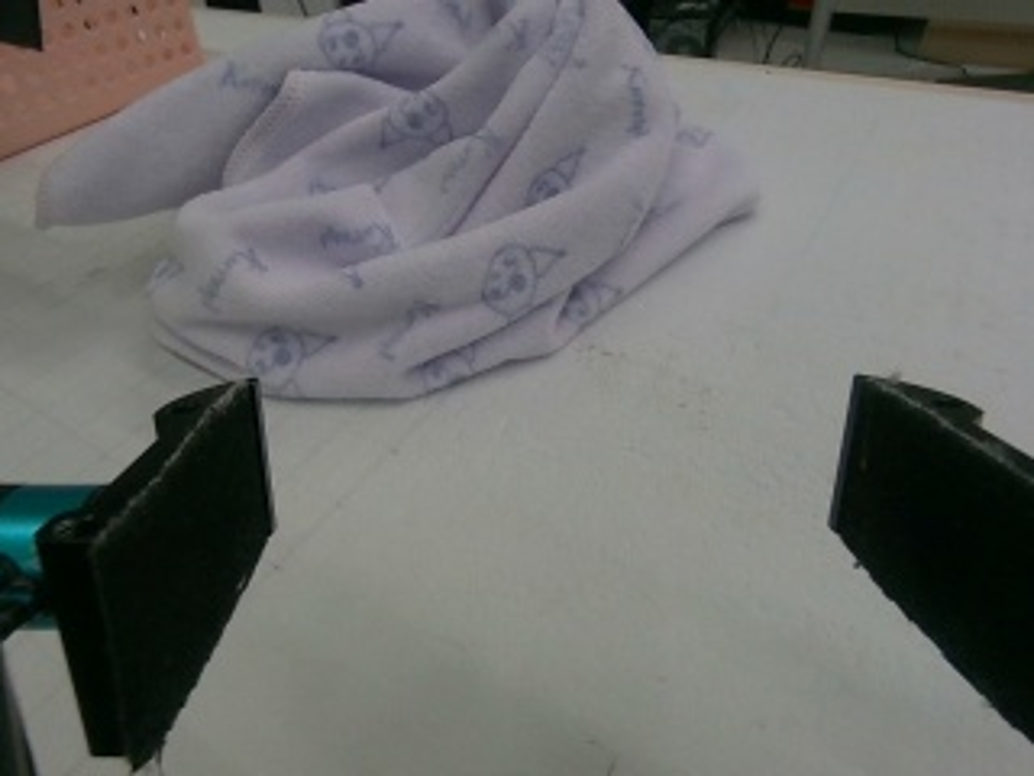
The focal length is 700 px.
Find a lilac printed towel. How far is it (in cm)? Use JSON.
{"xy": [437, 172], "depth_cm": 26.8}
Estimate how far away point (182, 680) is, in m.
0.078
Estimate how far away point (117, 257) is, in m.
0.313
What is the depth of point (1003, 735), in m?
0.137
